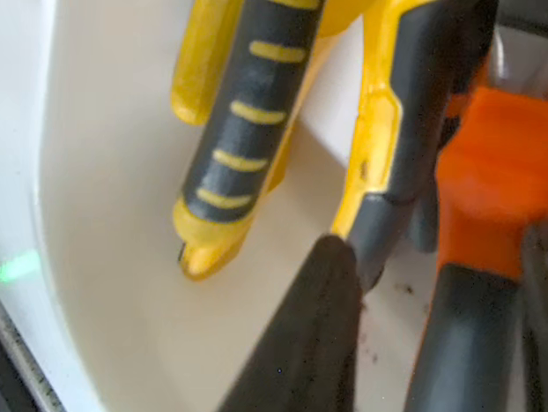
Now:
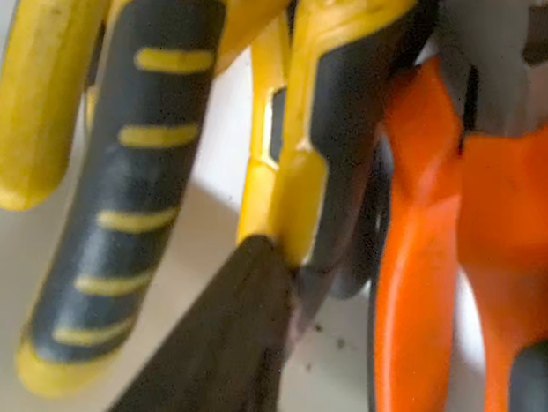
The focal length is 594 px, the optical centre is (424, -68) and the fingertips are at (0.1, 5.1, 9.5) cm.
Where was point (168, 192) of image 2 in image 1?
[280, 98]
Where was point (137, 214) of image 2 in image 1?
[258, 109]
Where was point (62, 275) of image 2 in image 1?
[206, 148]
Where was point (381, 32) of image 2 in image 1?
out of view
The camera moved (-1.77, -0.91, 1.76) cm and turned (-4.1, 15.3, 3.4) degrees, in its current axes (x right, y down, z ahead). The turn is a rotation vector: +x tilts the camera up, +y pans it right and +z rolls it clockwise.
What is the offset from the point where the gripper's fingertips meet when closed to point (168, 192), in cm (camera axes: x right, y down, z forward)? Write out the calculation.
In image 1: (280, 98)
Lens distortion: small
Corrected for the turn = (280, 98) rotated by (4.1, -15.3, -3.4) degrees = (111, 82)
Disparity in y = 82 - 192 = -110 px
Pixels from centre = 82 - (-68) = 150 px
Depth = (focal length × move down - pixels from centre × move ahead) / disparity = (594 × (-0.91) - 150 × 1.76) / (-110) = (-540.54 - 264) / (-110) = -804.54 / (-110) = 7.3 cm
Right of the camera ≈ -3.2 cm
Down from the camera ≈ 3.0 cm
From the fingertips = (right, down, depth) - fingertips = (-3.2, 3.0, 7.3) - (0.1, 5.1, 9.5) = (-3.3, -2.1, -2.2) cm
Would closing now pinch that exact spot? no
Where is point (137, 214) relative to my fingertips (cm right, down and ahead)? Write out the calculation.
In image 1: (258, 109)
Lens distortion: small
Corrected for the turn = (258, 109) rotated by (4.1, -15.3, -3.4) degrees = (85, 97)
Disparity in y = 97 - 214 = -117 px
Pixels from centre = 97 - (-68) = 165 px
Depth = (focal length × move down - pixels from centre × move ahead) / disparity = (594 × (-0.91) - 165 × 1.76) / (-117) = (-540.54 - 290.4) / (-117) = -830.94 / (-117) = 7.1 cm
Right of the camera ≈ -3.5 cm
Down from the camera ≈ 3.2 cm
From the fingertips = (right, down, depth) - fingertips = (-3.5, 3.2, 7.1) - (0.1, 5.1, 9.5) = (-3.6, -1.9, -2.4) cm
Would closing now pinch that exact spot? no
